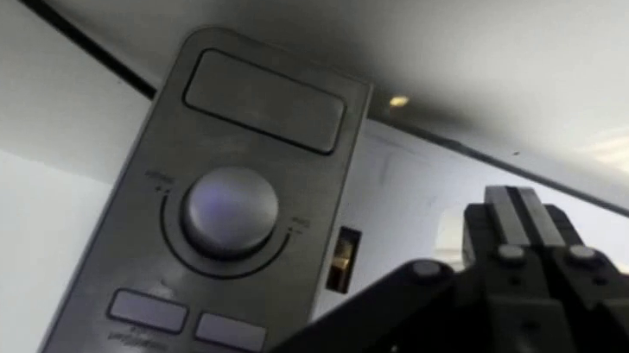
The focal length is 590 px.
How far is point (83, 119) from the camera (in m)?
0.385
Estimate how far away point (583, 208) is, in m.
0.318
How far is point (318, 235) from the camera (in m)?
0.223
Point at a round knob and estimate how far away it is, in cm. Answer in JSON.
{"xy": [228, 211], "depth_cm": 20.4}
